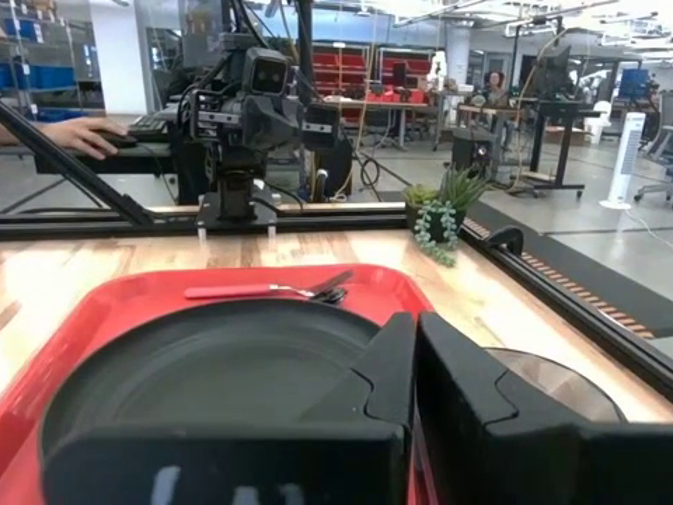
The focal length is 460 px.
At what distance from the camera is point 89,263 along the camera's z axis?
62.7 cm

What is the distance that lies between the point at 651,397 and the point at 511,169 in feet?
17.822

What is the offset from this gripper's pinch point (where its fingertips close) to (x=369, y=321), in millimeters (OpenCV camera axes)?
(12, 43, 300)

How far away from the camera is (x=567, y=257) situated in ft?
11.127

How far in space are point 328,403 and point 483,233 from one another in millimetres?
696

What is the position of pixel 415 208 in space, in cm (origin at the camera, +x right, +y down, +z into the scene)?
(12.9, -7.2, 72.9)

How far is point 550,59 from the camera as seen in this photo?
4.871 meters

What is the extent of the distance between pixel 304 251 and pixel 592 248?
360.8cm

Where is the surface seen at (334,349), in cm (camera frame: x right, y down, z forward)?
(-0.1, 8.6, 40.0)

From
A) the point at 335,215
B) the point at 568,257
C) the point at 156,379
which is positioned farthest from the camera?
the point at 568,257

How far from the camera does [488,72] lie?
5204mm

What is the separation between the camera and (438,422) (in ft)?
0.266

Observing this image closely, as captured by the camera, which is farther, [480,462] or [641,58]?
[641,58]

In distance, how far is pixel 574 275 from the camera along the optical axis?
3.105 m

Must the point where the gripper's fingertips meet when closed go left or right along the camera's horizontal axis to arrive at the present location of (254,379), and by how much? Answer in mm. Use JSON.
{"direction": "left", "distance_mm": 84}

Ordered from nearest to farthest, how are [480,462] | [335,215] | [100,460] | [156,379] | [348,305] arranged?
1. [100,460]
2. [480,462]
3. [156,379]
4. [348,305]
5. [335,215]

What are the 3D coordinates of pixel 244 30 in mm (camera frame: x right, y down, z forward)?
(-119, -290, 601)

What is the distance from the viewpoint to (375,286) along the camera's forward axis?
1.852 ft

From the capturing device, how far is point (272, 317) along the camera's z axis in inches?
16.95

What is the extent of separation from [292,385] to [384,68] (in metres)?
5.252

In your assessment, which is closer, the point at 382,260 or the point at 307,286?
the point at 307,286

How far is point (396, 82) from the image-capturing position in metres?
5.127

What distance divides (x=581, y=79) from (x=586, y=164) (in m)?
1.070

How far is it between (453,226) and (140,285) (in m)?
0.448

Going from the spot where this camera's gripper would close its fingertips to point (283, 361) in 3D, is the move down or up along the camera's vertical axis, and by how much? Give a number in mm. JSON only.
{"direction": "down", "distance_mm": 73}

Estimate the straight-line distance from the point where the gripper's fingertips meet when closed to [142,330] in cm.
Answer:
32.0

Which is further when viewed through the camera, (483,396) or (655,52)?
(655,52)
